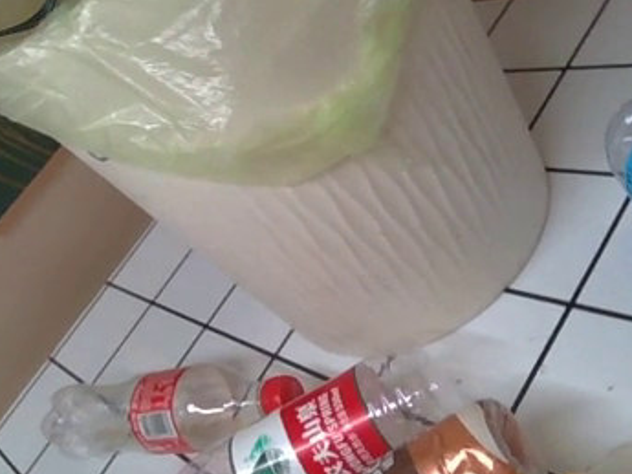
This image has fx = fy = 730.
Q: How distant is point (x=526, y=277) from the bin at (x=336, y=187)?
A: 163mm
Q: Measure how far point (x=601, y=447) and point (x=385, y=13) are from each other.
A: 239mm
Q: Could you work out the distance between point (x=425, y=341) and the red-labelled bottle at (x=326, y=452)?
A: 109mm
Q: Estimate the distance from the camera to point (x=77, y=430).
A: 558mm
Q: Need depth of the bin at (x=336, y=187) from the camera.
A: 371mm
Q: What's the depth of the red-labelled bottle at (x=326, y=452) in this frame?
A: 396mm
Q: Give me the range from the camera to point (x=601, y=447).
A: 368mm
Q: Give me the depth of point (x=385, y=13).
A: 311mm
